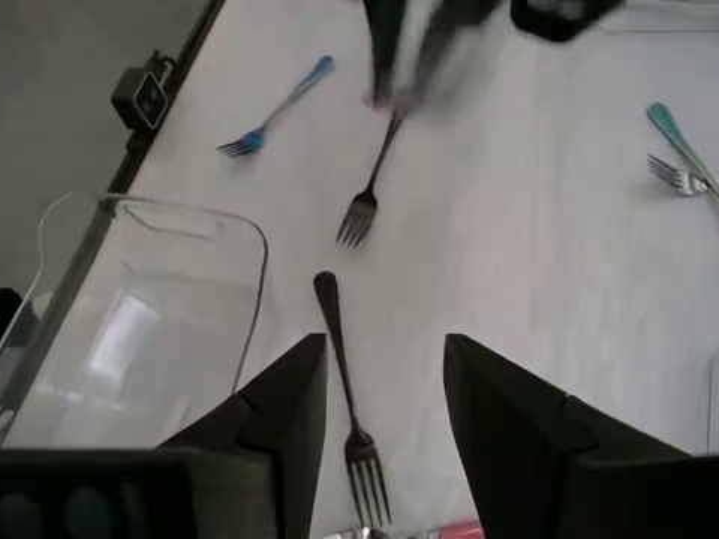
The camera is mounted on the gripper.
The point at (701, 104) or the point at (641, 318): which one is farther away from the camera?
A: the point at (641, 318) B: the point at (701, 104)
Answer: B
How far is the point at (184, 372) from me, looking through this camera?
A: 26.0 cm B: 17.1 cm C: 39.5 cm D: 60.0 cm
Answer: C
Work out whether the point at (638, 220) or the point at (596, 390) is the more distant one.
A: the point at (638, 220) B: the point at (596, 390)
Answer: A
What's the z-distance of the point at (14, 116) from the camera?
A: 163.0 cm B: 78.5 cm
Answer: A
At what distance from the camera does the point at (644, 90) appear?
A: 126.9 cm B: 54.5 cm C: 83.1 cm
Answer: B
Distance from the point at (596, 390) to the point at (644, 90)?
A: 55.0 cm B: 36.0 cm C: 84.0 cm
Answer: B
